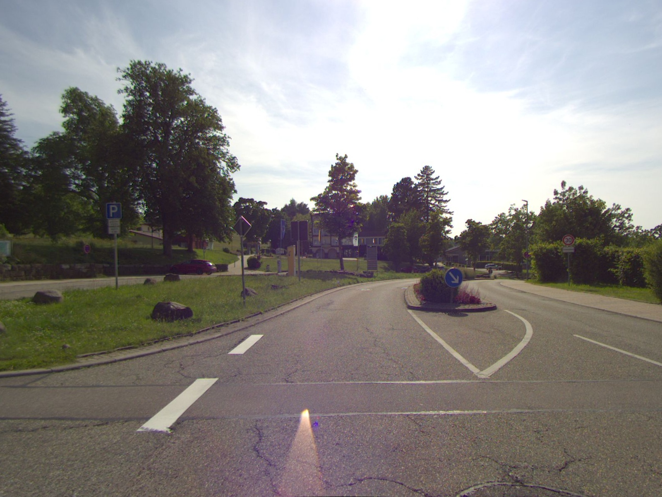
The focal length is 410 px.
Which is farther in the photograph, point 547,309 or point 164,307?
point 547,309

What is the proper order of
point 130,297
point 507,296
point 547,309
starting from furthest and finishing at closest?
point 507,296
point 547,309
point 130,297

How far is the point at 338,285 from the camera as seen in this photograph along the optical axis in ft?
69.4

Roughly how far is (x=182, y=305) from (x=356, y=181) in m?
29.5

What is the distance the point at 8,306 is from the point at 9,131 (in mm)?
86466

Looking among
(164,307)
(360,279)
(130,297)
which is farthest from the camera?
(360,279)

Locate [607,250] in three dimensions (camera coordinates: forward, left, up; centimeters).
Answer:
(2642, -1836, -13)

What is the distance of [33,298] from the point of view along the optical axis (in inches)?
364

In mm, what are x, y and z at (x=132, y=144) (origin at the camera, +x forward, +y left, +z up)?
(38461, 18368, 9235)

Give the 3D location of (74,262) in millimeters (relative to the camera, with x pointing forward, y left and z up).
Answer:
(27551, 16935, -923)

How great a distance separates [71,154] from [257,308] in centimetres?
6612

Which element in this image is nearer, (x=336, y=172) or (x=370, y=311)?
(x=370, y=311)

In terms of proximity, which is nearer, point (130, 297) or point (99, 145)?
point (130, 297)

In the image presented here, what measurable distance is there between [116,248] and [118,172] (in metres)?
10.2

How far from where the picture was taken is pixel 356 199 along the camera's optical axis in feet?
122

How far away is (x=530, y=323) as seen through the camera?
29.6 feet

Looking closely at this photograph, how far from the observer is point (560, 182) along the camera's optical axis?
36652 millimetres

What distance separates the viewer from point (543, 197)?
3831cm

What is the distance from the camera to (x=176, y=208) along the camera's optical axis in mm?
43687

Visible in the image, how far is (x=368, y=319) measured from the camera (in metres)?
9.33

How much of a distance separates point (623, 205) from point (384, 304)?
106 ft

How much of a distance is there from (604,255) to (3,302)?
30.9 m

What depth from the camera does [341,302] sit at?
1299 cm
